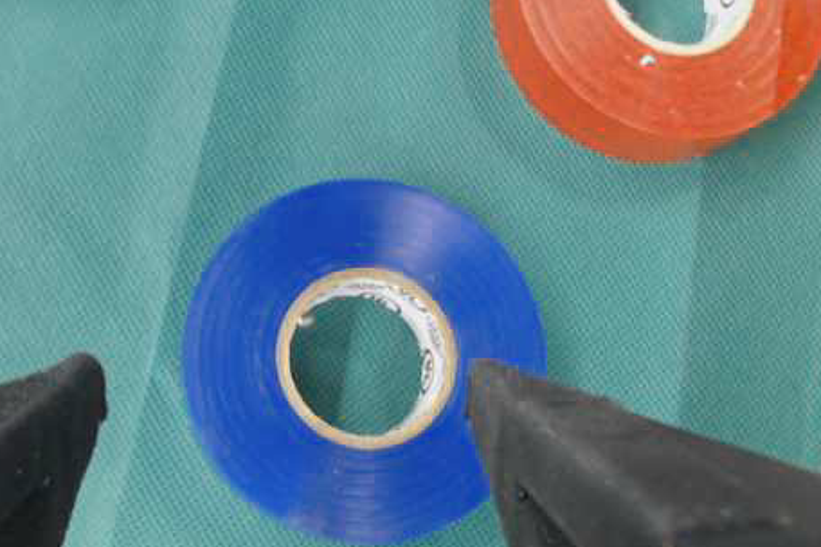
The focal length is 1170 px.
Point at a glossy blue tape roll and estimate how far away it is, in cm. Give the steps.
Location: (386, 243)
Opposite edges: (284, 520), (431, 194)
Size in pixels = sqrt((431 - 284)^2 + (520 - 194)^2) = 358 px
Physical size: about 7.4 cm
Depth = focal length * physical size / size in pixels = 1170 * 7.4 / 358 = 24.2 cm
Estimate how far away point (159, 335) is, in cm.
24.9
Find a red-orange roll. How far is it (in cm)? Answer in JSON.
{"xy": [638, 96], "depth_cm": 25.3}
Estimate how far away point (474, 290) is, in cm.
24.2
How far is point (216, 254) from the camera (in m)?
0.234
